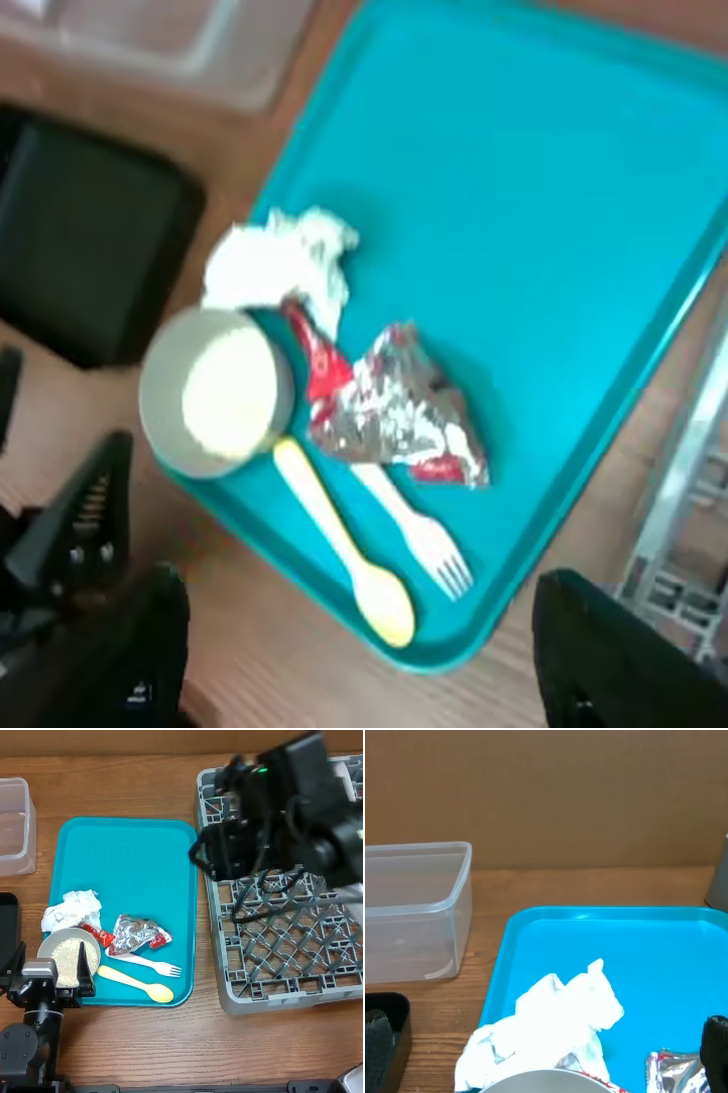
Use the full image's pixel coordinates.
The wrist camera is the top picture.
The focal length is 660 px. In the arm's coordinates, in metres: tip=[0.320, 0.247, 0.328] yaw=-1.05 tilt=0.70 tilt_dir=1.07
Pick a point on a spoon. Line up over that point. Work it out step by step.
Spoon: at (346, 546)
Going straight down, the gripper lands at: (579, 497)
Offset right in the picture: about -0.152 m
Offset up in the picture: about -0.036 m
Picture right, in the arm's axes = (cos(yaw), sin(yaw)) = (cos(-1.05), sin(-1.05)) = (0.498, -0.867)
Picture up, in the arm's axes = (-sin(yaw), cos(yaw)) = (0.867, 0.498)
Move = offset right * picture right + offset up * picture up = -0.152 * (0.498, -0.867) + (-0.036) * (0.867, 0.498) = (-0.107, 0.114) m
Goal = tip + move = (0.320, 0.247) + (-0.107, 0.114) = (0.213, 0.361) m
Distance to move = sqrt((-0.107)^2 + 0.114^2) = 0.156 m
Lined up to begin with (within 0.02 m)? 0.156 >= 0.02, so no
